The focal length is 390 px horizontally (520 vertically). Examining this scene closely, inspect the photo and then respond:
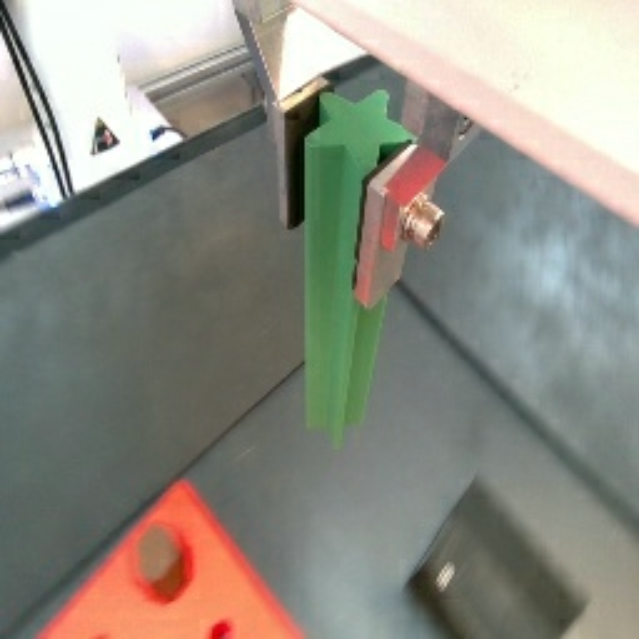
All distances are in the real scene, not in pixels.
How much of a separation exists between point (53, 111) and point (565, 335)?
23.99 inches

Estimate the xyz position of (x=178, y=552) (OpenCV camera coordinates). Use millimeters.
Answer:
(-99, 128, 287)

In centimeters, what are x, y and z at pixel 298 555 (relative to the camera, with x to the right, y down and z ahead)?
(-1.3, 17.2, 38.2)

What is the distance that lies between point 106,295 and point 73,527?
16.1 cm

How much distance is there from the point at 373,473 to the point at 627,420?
0.916 ft

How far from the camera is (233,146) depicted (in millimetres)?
417

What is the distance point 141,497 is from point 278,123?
1.138 feet

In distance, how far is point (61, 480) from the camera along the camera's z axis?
1.127 ft

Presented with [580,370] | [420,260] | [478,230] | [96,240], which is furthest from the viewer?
[420,260]

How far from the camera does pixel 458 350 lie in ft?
1.692

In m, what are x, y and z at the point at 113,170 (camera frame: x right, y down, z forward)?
(-0.252, -0.144, 0.493)

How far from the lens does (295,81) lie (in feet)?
0.430

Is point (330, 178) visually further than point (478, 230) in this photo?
No

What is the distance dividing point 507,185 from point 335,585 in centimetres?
40.3

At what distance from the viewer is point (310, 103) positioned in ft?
0.440

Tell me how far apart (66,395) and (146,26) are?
64.6 cm

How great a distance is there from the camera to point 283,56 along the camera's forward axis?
0.407 feet

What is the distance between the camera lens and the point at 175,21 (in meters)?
0.791

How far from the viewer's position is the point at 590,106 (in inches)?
2.38

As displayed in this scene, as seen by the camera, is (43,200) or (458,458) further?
(43,200)

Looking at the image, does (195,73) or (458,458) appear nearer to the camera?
(458,458)

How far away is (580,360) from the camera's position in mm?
443

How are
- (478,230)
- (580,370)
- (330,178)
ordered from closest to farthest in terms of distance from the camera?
(330,178) → (580,370) → (478,230)
